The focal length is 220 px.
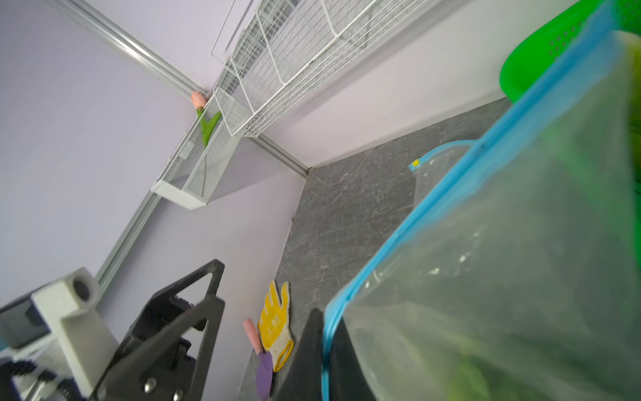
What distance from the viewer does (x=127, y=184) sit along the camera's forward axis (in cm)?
54.3

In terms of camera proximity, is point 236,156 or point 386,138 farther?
point 236,156

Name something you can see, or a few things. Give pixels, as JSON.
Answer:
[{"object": "blue zipper strip", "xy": [427, 217]}]

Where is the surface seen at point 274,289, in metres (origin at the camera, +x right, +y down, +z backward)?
(-0.141, 0.258, -0.659)

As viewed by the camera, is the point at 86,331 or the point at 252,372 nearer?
the point at 86,331

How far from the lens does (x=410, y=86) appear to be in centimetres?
48.1

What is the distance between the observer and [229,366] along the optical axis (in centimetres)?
61.4

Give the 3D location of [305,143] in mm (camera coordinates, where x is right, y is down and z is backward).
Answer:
(-55, -162, -755)

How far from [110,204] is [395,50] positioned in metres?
0.69

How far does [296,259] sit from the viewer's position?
0.65m

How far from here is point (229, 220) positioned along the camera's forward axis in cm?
68.7

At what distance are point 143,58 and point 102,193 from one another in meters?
0.35

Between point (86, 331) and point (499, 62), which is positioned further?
point (499, 62)

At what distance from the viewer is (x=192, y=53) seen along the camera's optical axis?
1.864 feet

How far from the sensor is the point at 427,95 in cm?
48.6

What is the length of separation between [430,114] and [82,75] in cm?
82.3

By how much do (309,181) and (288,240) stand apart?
0.21m

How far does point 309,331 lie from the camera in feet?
0.26
